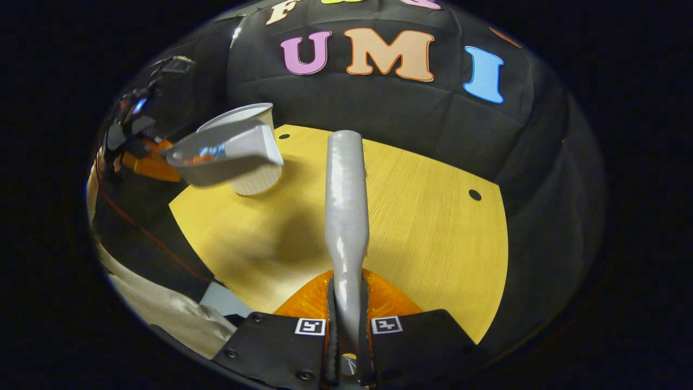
What's the depth of the yellow wood-grain desktop at 411,216 in this frame?
1: 4 inches
2: 16 inches
3: 8 inches
=> 2
Find the real distance, not the image one, between the yellow wood-grain desktop at 411,216 and the point at 311,212.
1: 18 inches
2: 9 inches
=> 2
The white ribbed garbage bin at 254,179 and the point at 410,253: which is further from the camera?
1: the white ribbed garbage bin at 254,179
2: the point at 410,253
=> 1
Does the point at 440,221 appear closer to the camera than the point at 299,181 in this picture?
1: Yes
2: No
=> 1
Along the viewing direction, how far away is the point at 254,205?
1: 10 inches
2: 6 inches
3: 17 inches
4: 4 inches
=> 3
